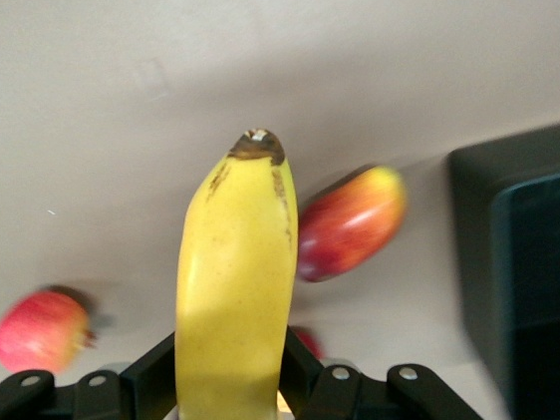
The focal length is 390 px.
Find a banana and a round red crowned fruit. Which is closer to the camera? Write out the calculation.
Banana: pixel (237, 268), depth ≈ 10.4 cm
Round red crowned fruit: pixel (38, 330), depth ≈ 34.6 cm
Compare the depths: 10.4 < 34.6
Answer: banana
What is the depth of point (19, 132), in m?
0.333
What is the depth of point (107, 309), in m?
0.405
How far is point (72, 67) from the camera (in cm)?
31.2
